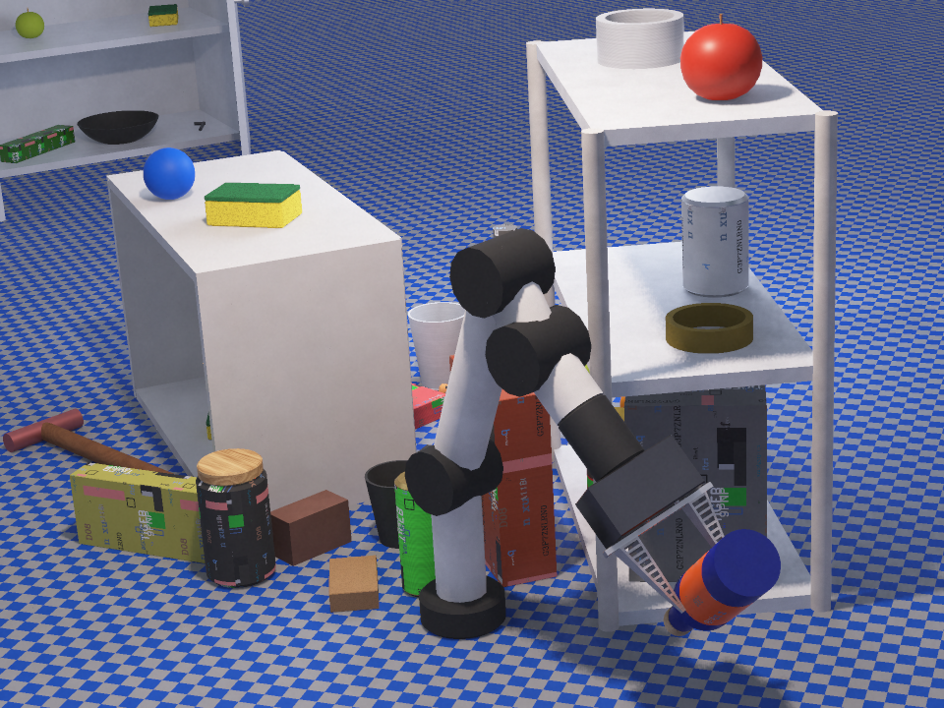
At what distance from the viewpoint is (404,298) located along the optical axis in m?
2.225

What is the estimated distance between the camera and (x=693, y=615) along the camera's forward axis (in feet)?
5.625

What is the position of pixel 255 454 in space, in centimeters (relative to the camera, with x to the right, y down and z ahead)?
(-24.1, 11.2, 208.7)

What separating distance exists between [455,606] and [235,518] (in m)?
0.277

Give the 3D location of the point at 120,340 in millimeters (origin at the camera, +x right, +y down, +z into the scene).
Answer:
(-543, -21, 2896)

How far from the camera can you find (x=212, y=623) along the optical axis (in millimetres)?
2016

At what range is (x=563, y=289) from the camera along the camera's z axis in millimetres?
2150

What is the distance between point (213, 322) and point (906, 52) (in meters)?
2.868

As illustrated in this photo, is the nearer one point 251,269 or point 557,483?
point 251,269

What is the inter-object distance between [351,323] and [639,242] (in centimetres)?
111.8

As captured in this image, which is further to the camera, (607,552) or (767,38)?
(767,38)

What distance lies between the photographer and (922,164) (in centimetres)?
360.1

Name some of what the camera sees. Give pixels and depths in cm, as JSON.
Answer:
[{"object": "hammer", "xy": [72, 442], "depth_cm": 246.6}]

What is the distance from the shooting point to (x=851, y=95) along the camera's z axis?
13.695 ft

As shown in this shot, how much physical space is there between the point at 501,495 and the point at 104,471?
493mm

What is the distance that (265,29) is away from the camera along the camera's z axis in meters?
5.336

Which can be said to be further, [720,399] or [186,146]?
[186,146]

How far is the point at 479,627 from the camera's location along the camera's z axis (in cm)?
195.0
